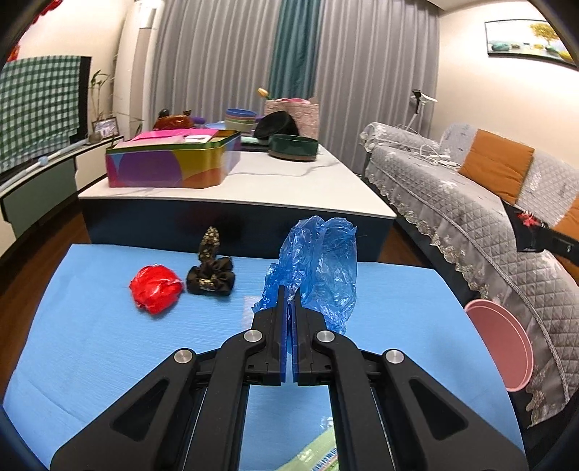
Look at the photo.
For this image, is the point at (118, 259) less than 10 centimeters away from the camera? Nope
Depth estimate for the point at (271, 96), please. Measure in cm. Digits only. 172.4
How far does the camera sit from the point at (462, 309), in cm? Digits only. 28.9
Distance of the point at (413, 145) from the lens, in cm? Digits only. 147.8
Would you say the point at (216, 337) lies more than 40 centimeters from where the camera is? Nope
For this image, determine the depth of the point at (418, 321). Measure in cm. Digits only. 26.9
